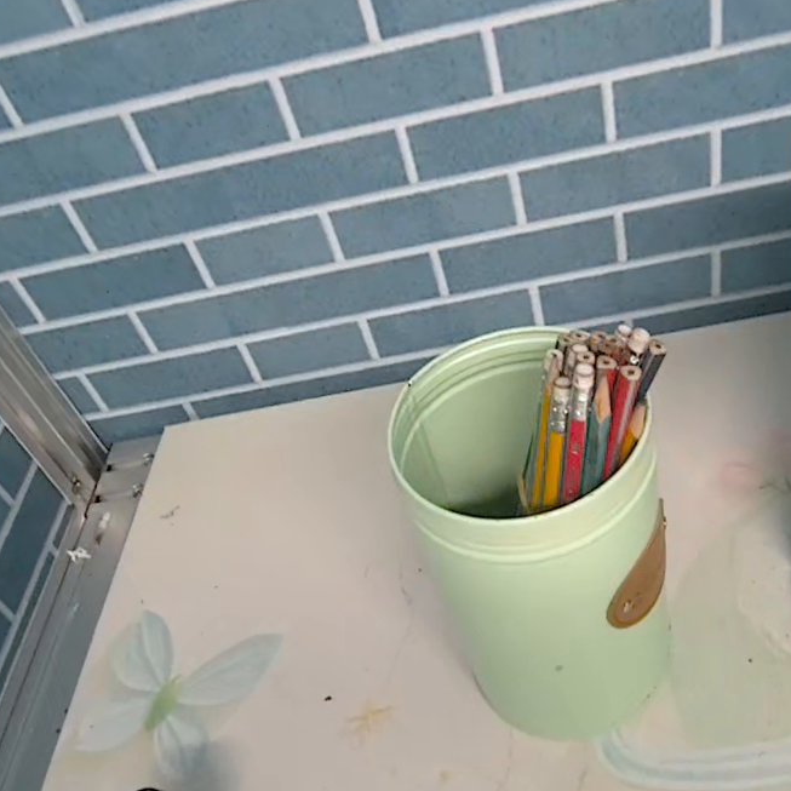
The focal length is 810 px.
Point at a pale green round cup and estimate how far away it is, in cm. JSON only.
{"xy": [526, 573], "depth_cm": 30.8}
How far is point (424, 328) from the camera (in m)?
0.59
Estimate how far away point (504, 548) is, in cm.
30.1
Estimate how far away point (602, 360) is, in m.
0.28
